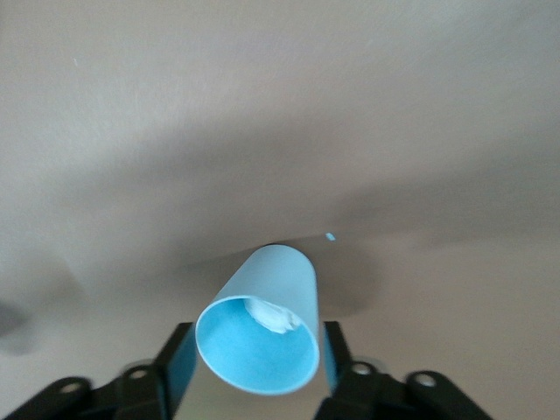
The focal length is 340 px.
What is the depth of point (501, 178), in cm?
21.8
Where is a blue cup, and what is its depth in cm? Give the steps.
Position in the image: (267, 360)
Endpoints: (255, 252), (258, 393)
Apparent size = sqrt((258 - 255)^2 + (393 - 252)^2) = 141 px
Real size: about 9.2 cm
Depth = focal length * real size / apparent size = 340 * 9.2 / 141 = 22.2 cm
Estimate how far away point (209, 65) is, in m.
0.23
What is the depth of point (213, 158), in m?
0.25
